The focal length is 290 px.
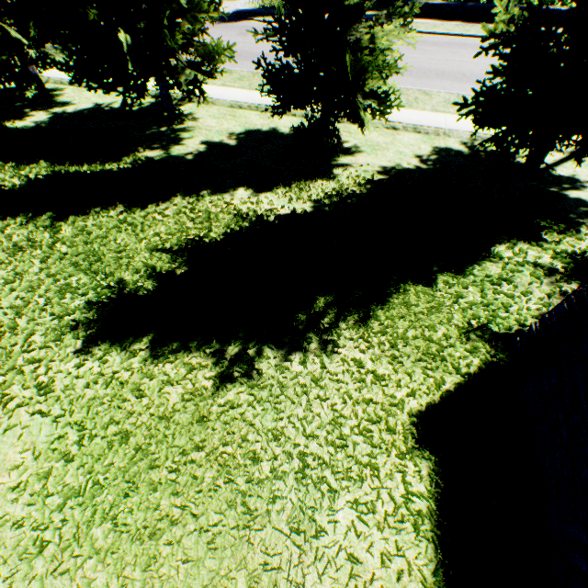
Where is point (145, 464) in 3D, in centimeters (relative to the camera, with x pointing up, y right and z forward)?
(-163, -142, 282)

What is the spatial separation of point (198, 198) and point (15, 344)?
168 inches

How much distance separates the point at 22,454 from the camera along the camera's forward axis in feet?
9.52

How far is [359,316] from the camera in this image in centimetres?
414

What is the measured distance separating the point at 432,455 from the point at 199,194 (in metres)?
6.39

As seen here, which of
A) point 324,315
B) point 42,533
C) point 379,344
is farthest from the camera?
point 324,315

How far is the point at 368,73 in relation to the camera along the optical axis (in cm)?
642

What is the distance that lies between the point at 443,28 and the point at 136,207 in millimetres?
20631

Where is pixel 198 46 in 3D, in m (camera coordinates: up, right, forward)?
(7.52, -2.89, 8.93)

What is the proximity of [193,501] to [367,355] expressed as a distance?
7.94 feet

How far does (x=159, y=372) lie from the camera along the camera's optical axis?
3494 millimetres

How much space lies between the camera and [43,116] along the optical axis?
33.4ft

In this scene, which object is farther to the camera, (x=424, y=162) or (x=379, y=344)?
(x=424, y=162)

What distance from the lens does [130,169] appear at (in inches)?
298

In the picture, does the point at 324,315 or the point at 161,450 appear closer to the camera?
the point at 161,450

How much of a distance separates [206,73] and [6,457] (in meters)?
9.94

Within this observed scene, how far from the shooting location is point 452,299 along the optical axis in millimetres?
4457

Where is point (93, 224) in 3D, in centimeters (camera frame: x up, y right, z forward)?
(131, -379, 555)

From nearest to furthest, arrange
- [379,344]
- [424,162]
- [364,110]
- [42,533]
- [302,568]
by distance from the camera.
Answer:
[302,568] → [42,533] → [379,344] → [364,110] → [424,162]

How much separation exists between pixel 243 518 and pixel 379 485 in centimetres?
128

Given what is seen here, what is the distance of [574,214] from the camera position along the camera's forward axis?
6.23 metres

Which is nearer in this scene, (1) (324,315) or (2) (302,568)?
(2) (302,568)

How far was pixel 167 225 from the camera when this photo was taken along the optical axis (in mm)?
5617
